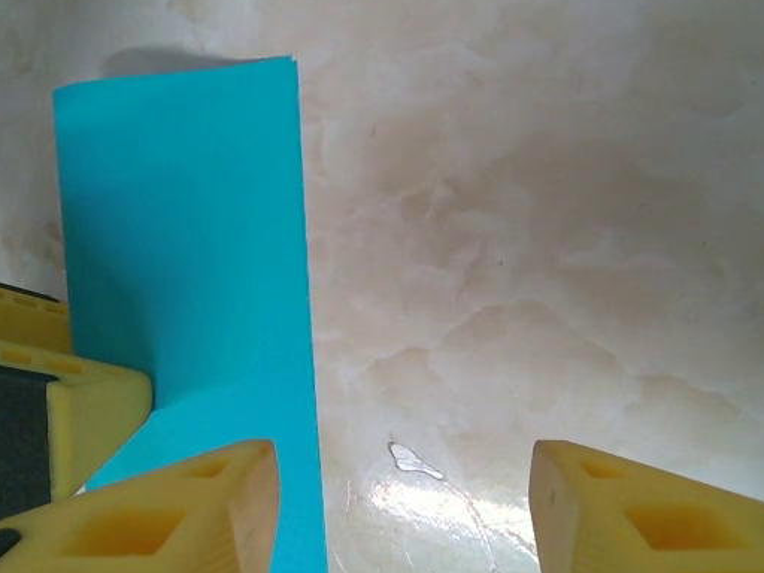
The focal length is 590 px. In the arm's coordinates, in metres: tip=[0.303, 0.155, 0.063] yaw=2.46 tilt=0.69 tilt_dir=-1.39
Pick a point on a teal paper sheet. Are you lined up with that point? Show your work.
Teal paper sheet: at (181, 166)
Spot straight below the gripper: (524, 392)
Offset right in the picture ≈ -0.110 m
Offset up in the picture ≈ 0.060 m
Picture right, in the arm's axes = (cos(yaw), sin(yaw)) = (cos(2.46), sin(2.46)) = (-0.777, 0.630)
Picture up, in the arm's axes = (-sin(yaw), cos(yaw)) = (-0.630, -0.777)
Move = offset right * picture right + offset up * picture up = -0.110 * (-0.777, 0.630) + 0.060 * (-0.630, -0.777) = (0.048, -0.116) m
Target = tip + move = (0.303, 0.155) + (0.048, -0.116) = (0.351, 0.039) m
Length of the move = sqrt(0.048^2 + (-0.116)^2) = 0.126 m
Lined up (within 0.02 m)? 0.126 >= 0.02, so no
